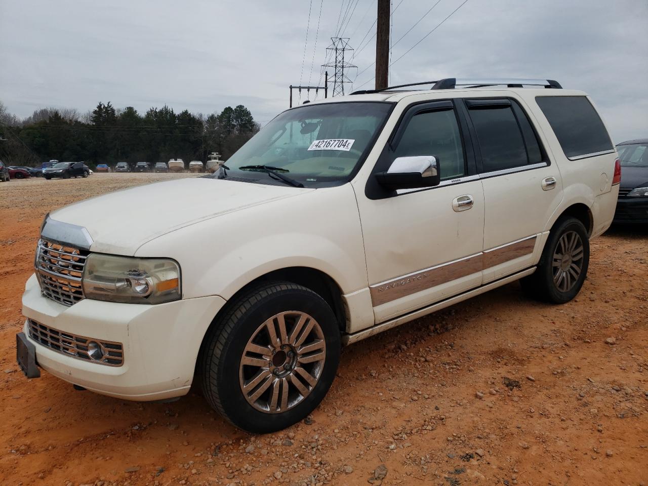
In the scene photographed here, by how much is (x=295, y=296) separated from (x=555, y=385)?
6.37 ft

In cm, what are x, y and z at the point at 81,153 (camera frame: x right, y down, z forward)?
(-3688, -1365, 7481)

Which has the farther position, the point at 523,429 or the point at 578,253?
the point at 578,253

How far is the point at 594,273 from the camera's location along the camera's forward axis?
595 cm

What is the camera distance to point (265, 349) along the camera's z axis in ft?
8.84

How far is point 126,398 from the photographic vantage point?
2.48 meters

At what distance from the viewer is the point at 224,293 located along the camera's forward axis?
8.23ft

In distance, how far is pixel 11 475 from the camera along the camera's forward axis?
8.48 ft

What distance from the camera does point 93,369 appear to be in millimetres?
2459

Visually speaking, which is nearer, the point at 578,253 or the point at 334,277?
the point at 334,277

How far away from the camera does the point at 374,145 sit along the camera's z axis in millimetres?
3230

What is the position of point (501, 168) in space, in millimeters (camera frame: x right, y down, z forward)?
(1418, -595, 3924)

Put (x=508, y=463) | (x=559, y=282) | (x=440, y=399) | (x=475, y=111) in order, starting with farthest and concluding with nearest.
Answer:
1. (x=559, y=282)
2. (x=475, y=111)
3. (x=440, y=399)
4. (x=508, y=463)

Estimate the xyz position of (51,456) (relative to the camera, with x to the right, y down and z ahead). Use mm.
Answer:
(-1510, 1187, 2732)

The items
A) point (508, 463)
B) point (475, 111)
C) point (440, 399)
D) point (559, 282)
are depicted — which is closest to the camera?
point (508, 463)

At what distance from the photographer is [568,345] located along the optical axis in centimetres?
397

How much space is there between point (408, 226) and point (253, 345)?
1292 millimetres

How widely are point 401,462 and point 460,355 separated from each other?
4.66 ft

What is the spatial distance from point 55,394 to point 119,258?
63.5 inches

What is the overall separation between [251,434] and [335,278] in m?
1.02

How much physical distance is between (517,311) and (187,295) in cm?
342

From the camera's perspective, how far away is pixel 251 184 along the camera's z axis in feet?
10.7

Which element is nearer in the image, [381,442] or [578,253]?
[381,442]
